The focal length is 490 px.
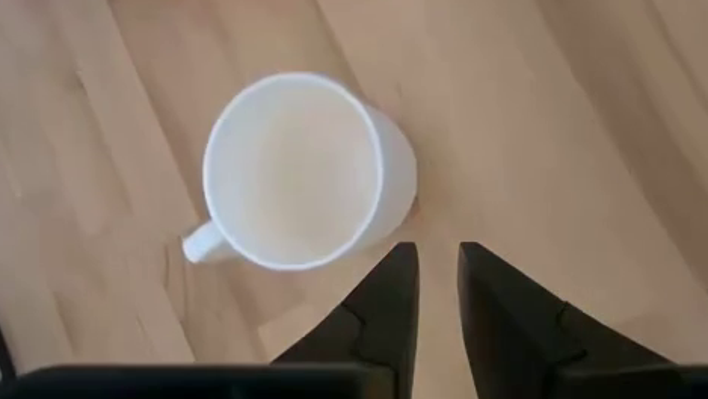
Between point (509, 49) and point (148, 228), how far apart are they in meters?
0.27

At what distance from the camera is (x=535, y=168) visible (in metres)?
0.27

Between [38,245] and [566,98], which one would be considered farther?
[38,245]

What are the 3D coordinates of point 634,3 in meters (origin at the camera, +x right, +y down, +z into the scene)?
(0.155, -0.108, 0.253)

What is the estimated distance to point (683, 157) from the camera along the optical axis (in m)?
0.25

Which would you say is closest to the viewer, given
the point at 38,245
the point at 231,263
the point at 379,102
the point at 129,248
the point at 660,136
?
the point at 660,136

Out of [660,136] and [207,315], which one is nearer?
[660,136]

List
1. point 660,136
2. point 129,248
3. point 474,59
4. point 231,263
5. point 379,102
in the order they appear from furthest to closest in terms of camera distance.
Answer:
point 129,248
point 231,263
point 379,102
point 474,59
point 660,136

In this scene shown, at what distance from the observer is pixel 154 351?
1.180ft

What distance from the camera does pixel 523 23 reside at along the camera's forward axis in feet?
0.90

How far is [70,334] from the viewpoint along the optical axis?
0.38 metres

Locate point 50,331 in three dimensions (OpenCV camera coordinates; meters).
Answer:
(-0.224, 0.098, 0.389)

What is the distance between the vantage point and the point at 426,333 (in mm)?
295

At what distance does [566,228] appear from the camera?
267 mm

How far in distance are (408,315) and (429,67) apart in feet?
0.79

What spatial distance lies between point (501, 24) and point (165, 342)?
1.002ft

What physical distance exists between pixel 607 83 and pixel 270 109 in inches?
7.17

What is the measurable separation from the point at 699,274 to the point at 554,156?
0.10m

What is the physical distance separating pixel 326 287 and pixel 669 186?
0.21 metres

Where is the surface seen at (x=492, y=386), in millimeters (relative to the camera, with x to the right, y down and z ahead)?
(24, 32, 84)

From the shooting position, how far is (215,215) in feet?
0.77

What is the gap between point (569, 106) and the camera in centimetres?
26.5
